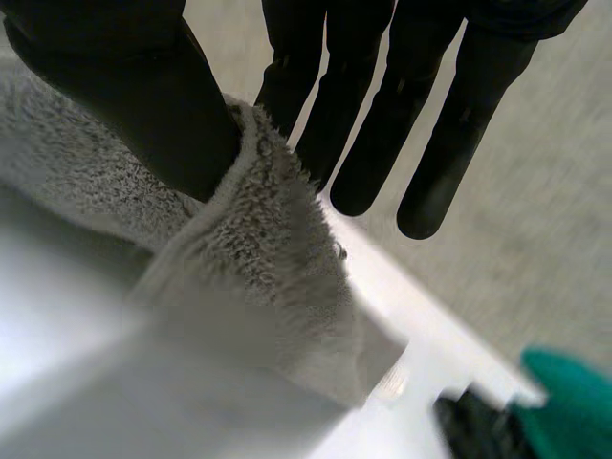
Operator: What's nearer the camera in this picture, the point at (446, 342) or the point at (477, 421)?
(A) the point at (477, 421) (B) the point at (446, 342)
Robot: (A)
Operator: The point at (531, 98) is how far from the camera?
(A) 32.0 centimetres (B) 56.6 centimetres
Robot: (B)
Operator: What's the depth to the point at (603, 141)?
(A) 5.3 centimetres (B) 25.0 centimetres (C) 11.6 centimetres (D) 54.0 centimetres
Robot: (D)
Operator: Next: depth of the point at (446, 373) minus depth of the point at (592, 376).
(A) 58.9 centimetres (B) 29.9 centimetres (C) 15.2 centimetres (D) 7.7 centimetres
Robot: (C)
Operator: Work out how far the point at (446, 273) is from the camera's viewpoint.
(A) 142.4 centimetres (B) 65.4 centimetres (C) 13.8 centimetres (D) 30.0 centimetres
Robot: (B)
